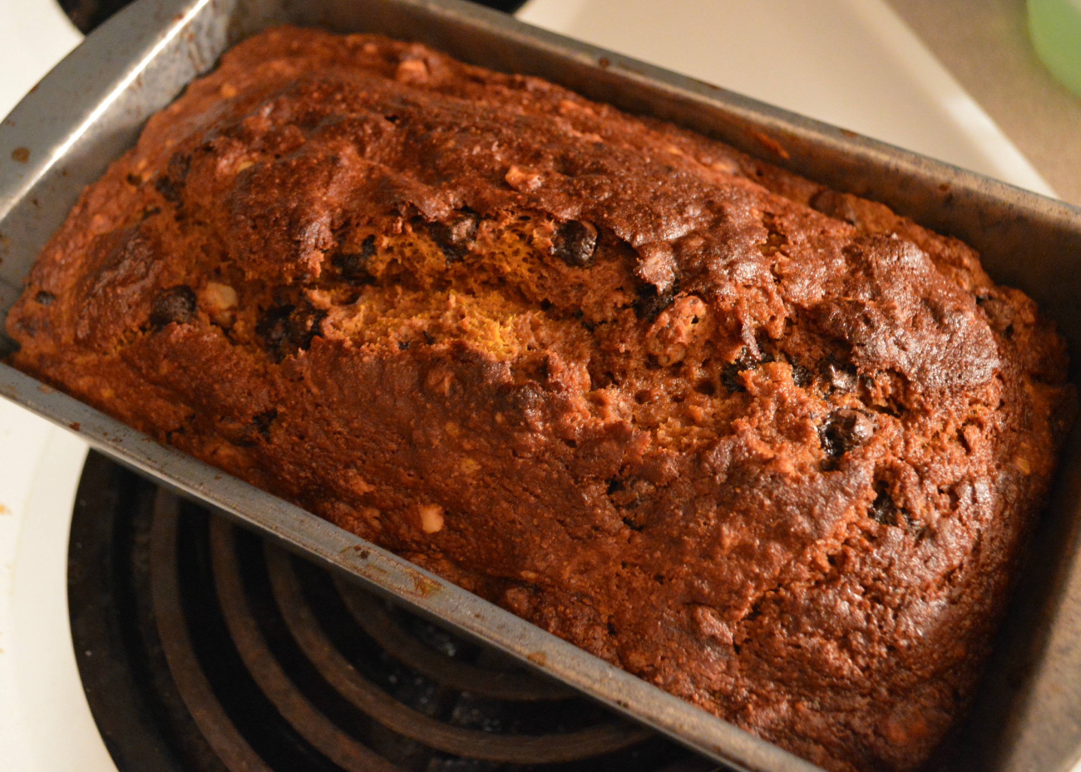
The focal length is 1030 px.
* **the chocolate chip at (288, 329) depth value (mm):** 221
* **est. length of the loaf of bread at (575, 375) (mm):** 206
* **the chocolate chip at (288, 329) grip opening (mm):** 10
* **the loaf of bread at (575, 375) width, estimated (mm):** 104
* **the loaf of bread at (575, 375) range from camera (mm):** 211
